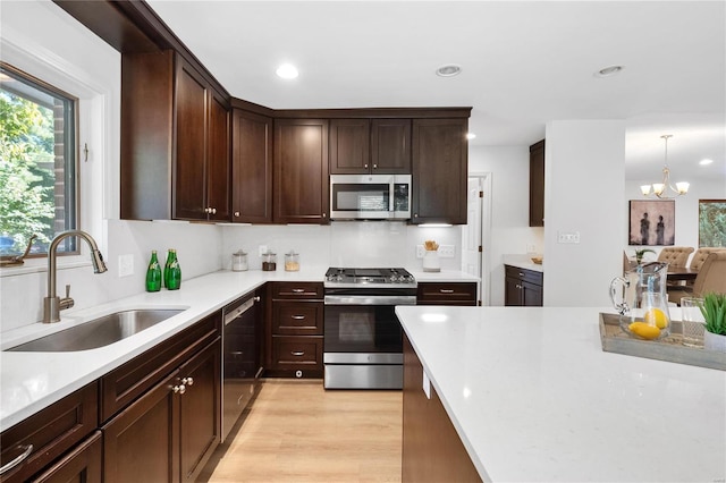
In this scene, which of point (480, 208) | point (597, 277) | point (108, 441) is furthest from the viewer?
point (480, 208)

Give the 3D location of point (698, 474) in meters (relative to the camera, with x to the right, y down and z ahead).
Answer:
(0.51, 0.35, 0.52)

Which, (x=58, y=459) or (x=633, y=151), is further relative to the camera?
(x=633, y=151)

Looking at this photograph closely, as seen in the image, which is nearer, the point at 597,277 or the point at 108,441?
the point at 108,441

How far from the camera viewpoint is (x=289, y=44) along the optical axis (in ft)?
6.68

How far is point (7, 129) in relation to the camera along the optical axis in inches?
54.7

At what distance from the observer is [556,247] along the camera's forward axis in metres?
3.33

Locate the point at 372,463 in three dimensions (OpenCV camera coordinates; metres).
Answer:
(0.05, 1.25, 1.96)

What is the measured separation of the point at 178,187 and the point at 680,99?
3.89m

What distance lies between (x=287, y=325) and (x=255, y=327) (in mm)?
292

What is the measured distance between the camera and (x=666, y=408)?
2.38 feet

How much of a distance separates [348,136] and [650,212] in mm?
7274

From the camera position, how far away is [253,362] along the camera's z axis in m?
2.59

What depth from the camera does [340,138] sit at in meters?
3.13

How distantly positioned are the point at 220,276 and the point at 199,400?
1.47 metres

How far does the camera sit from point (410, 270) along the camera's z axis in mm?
3469

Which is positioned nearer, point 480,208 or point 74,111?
point 74,111

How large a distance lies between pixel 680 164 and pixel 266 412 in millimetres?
7225

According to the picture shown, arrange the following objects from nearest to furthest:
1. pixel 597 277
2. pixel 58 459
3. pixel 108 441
pixel 58 459
pixel 108 441
pixel 597 277

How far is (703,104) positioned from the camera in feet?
9.78

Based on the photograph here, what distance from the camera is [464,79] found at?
2480mm

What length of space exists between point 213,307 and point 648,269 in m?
1.88

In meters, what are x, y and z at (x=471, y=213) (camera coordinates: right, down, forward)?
(1.54, -0.39, 4.91)
